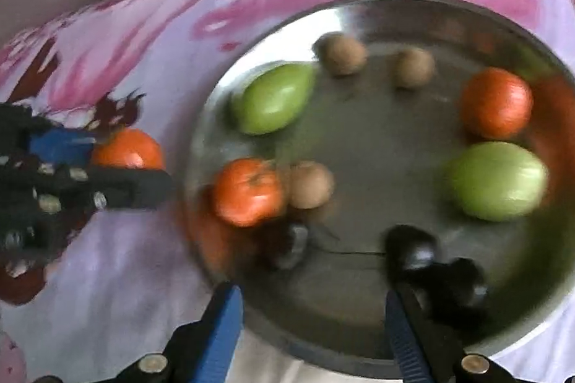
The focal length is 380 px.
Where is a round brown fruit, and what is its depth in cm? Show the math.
Pixel: (343, 52)
Edge pixels: (323, 52), (366, 58)
Size in the image = sqrt((366 - 323)^2 + (58 - 52)^2) = 43 px
True size: about 2.9 cm
Distance from the camera = focal length * true size / size in the image = 380 * 2.9 / 43 = 25.6 cm
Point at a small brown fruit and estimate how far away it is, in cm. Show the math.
Pixel: (312, 184)
Edge pixels: (311, 161), (311, 208)
Size in the image = 208 - 161 = 47 px
True size: about 2.5 cm
Distance from the camera = focal length * true size / size in the image = 380 * 2.5 / 47 = 20.2 cm
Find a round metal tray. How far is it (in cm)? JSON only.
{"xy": [385, 142], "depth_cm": 22.3}
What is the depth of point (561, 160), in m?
0.181
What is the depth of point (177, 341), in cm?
8.7
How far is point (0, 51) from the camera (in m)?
0.442
